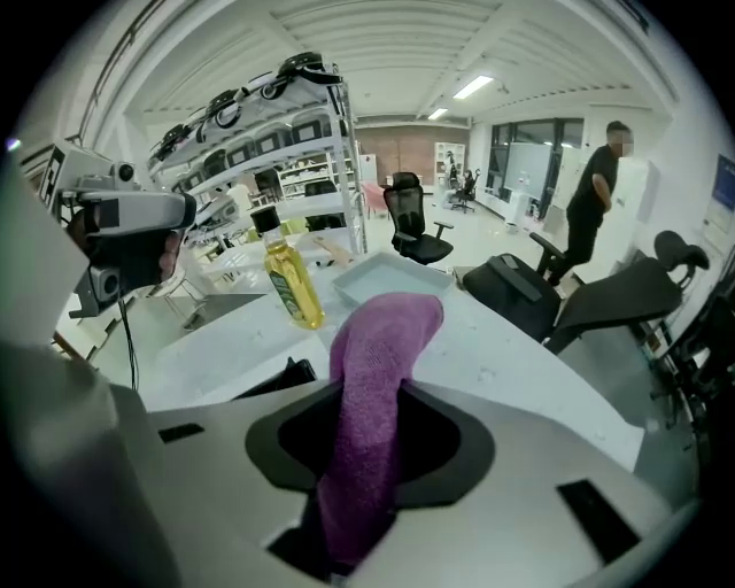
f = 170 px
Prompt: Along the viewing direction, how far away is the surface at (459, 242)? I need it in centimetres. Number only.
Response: 257.2

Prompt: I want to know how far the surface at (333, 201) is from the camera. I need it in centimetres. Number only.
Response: 116.2

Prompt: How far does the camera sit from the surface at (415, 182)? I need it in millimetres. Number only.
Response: 1586

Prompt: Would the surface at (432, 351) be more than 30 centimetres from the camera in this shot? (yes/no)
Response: no

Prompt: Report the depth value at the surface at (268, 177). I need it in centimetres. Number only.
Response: 506.8

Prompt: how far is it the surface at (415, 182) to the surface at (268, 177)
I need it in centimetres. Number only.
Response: 635.8

